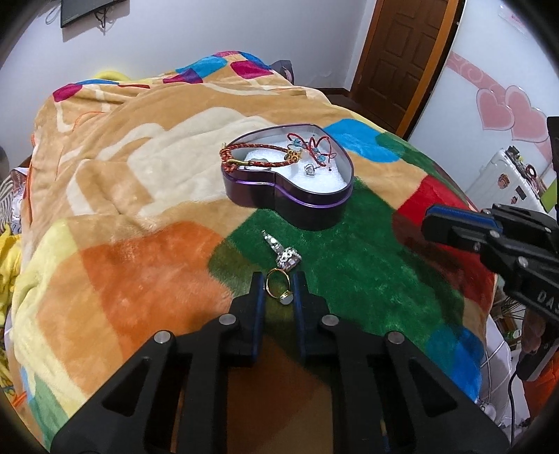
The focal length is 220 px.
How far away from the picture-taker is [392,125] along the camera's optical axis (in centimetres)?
158.8

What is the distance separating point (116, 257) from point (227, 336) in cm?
9.4

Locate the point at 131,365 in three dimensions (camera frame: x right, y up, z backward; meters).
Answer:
(-0.049, -0.047, -0.047)

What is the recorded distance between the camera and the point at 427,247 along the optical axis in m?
0.151

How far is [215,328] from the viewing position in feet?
0.236

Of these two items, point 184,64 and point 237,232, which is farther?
point 184,64

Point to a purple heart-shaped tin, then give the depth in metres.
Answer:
[286, 201], 0.143 metres

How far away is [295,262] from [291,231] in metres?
0.027

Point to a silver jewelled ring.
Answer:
(284,255)

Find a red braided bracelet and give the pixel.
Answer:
[258,157]

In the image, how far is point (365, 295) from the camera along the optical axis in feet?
0.401

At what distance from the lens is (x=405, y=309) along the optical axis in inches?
4.55

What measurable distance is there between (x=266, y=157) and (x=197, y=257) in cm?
9.9

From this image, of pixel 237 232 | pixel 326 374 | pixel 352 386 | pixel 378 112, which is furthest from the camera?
pixel 378 112

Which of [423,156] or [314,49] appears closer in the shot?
[423,156]

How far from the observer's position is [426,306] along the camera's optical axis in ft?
0.384

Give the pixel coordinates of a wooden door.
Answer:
(401, 52)

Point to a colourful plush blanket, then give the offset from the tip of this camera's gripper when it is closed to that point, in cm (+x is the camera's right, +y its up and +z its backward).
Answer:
(139, 175), offset (-13.3, 8.2, -3.9)

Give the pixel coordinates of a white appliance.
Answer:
[506,182]

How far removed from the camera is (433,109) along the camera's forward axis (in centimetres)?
78.1

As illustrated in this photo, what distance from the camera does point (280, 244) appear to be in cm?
14.3

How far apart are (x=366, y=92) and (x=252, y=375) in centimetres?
222.4

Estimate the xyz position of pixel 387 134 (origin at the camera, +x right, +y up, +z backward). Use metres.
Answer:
(0.171, 0.143, -0.288)
